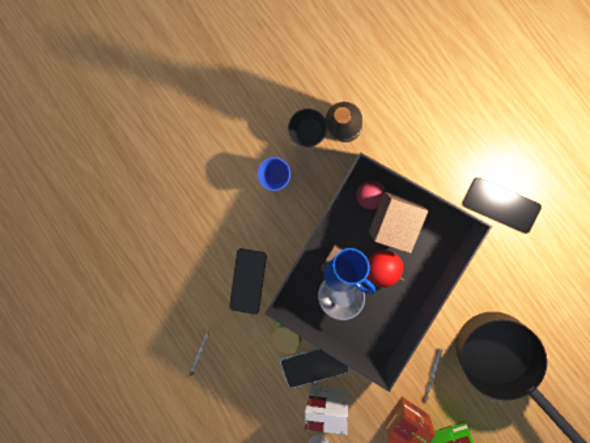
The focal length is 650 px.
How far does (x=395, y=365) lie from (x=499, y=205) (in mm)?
421

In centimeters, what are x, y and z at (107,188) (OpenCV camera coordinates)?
(-47.2, -8.1, 159.2)

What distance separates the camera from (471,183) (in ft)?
4.941

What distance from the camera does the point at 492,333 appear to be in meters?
1.525

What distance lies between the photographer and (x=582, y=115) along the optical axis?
1.476 meters

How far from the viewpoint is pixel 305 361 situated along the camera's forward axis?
5.138 feet

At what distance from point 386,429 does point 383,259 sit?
1.255 feet

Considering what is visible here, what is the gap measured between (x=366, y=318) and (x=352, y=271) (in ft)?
0.531

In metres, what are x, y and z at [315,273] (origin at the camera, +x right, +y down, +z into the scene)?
(0.047, 0.122, 1.554)

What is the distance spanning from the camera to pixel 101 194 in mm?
1595

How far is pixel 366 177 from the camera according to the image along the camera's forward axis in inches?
60.09

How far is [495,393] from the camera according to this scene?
146.7 cm

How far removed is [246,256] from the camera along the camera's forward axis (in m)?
1.562

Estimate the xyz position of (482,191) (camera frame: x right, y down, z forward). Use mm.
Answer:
(414, -69, 1500)

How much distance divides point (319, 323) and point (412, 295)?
0.732 ft

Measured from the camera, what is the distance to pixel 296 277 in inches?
61.39
